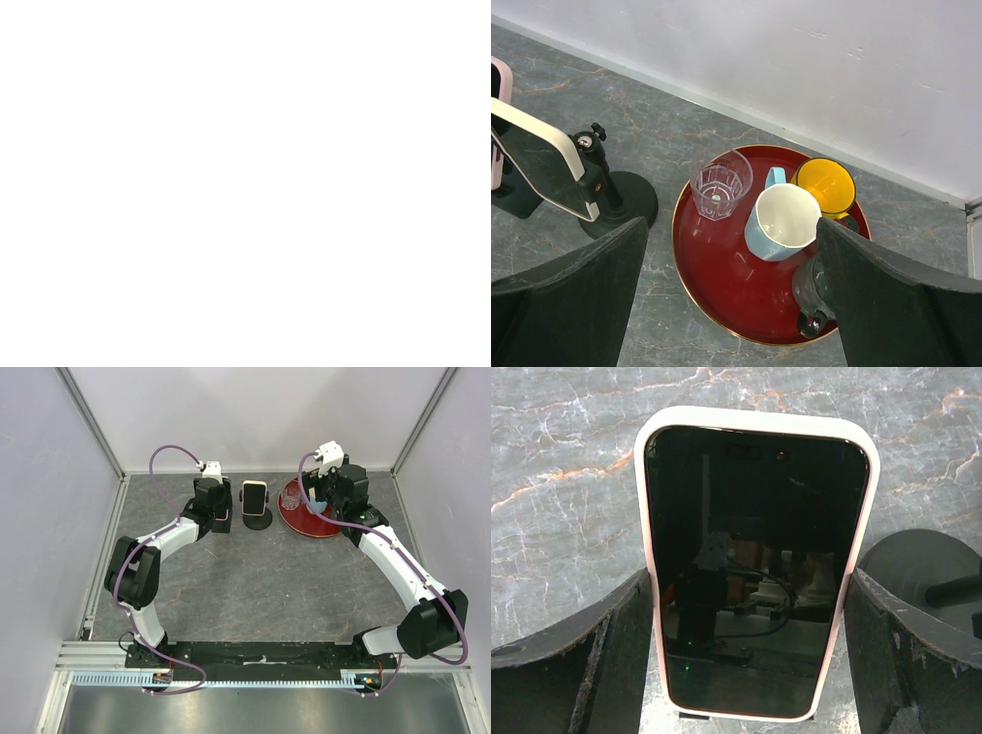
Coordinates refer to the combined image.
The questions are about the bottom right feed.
Input: What's the camera-distance offset of the phone seen at (754, 569) beyond the point at (873, 619)?
Output: 27 millimeters
Input: Depth estimate for the point at (772, 435), please.
Output: 108 millimeters
Input: Determine whether the point at (814, 715) is positioned farther from the camera than the point at (955, 661).
Output: yes
Input: depth from camera for the point at (748, 429)
Output: 108 millimeters
Input: which one is more distant the point at (762, 423) or the point at (537, 584)
Output: the point at (537, 584)
Input: Let me check the distance from the phone seen at (754, 569) to the point at (814, 715).
Output: 178 millimeters
